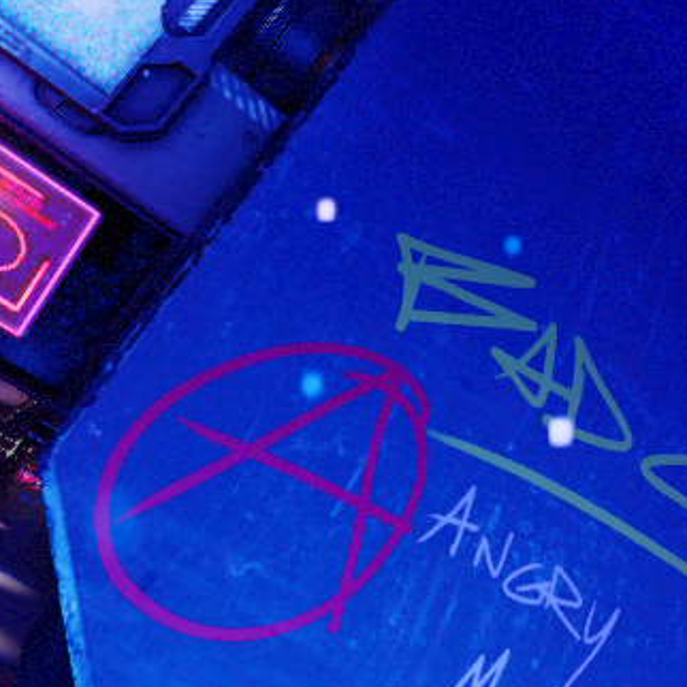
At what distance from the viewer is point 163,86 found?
11.3 feet

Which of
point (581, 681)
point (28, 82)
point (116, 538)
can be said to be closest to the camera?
point (116, 538)

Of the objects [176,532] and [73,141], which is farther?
[73,141]

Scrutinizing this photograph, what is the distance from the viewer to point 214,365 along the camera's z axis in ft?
11.2

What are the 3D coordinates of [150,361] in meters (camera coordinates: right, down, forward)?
(-0.87, 0.07, 3.33)

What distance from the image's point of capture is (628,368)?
433 centimetres

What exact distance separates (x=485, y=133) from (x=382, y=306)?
136 cm

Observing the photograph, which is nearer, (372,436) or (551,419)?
(372,436)

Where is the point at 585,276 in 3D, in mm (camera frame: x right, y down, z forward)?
(1600, -449, 4298)

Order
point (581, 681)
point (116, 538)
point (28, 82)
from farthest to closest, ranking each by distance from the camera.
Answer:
point (581, 681)
point (28, 82)
point (116, 538)

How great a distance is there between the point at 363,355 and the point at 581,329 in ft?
4.98

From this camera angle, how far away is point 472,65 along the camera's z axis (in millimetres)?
4186

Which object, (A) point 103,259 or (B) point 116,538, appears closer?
(B) point 116,538

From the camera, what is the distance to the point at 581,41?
4.55 meters

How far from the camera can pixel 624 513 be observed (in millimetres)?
4172

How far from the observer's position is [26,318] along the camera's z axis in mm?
4201

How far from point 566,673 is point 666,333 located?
2249mm

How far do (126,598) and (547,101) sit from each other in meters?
3.76

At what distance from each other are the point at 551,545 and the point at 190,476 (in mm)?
2101

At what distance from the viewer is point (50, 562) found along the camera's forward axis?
57.2m

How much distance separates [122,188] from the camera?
3.67 meters

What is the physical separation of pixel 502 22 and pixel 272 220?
2.17 meters

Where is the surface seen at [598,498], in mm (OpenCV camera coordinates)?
(1590, 948, 4118)
